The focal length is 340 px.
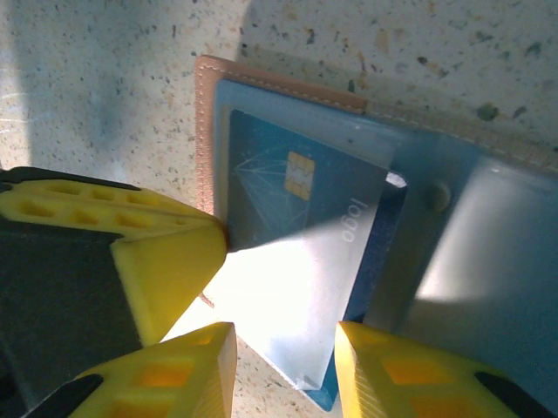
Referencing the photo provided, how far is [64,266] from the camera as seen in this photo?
80mm

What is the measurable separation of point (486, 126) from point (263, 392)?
0.450 ft

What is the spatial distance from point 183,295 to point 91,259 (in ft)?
0.10

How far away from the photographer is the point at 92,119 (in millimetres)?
181

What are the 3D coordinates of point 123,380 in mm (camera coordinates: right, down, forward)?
(-29, 31, 62)

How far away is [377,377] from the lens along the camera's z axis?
6.2cm

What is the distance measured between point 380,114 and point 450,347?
56 millimetres

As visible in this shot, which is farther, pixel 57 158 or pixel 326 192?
pixel 57 158

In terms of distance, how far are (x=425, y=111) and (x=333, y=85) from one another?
0.080ft

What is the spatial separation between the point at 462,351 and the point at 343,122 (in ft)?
0.19

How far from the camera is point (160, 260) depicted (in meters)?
0.09

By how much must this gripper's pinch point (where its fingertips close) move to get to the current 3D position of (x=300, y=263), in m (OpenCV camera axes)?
(0.004, -0.020, 0.005)

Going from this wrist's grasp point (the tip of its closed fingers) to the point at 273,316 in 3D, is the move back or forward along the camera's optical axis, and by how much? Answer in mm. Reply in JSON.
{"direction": "forward", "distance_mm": 21}

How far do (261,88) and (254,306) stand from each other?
0.239ft

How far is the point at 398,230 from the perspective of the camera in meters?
0.08

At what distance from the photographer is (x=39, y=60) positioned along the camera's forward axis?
20.4cm

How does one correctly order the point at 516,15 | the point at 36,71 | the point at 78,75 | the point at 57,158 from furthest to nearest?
the point at 57,158
the point at 36,71
the point at 78,75
the point at 516,15

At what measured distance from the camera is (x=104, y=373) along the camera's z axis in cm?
6.4

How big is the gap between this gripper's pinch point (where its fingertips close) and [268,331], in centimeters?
2.8

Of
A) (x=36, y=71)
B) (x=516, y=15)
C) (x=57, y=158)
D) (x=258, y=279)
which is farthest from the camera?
(x=57, y=158)

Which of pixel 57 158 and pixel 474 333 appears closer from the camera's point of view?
pixel 474 333

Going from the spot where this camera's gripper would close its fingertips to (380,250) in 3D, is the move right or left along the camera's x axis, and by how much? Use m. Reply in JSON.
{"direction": "right", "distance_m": 0.022}

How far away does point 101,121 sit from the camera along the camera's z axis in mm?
176

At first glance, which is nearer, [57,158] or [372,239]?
[372,239]

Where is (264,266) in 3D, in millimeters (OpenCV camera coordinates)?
(-5, 17, 109)

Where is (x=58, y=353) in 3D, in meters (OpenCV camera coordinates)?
(-0.057, 0.036, 0.087)

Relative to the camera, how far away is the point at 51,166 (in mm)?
248
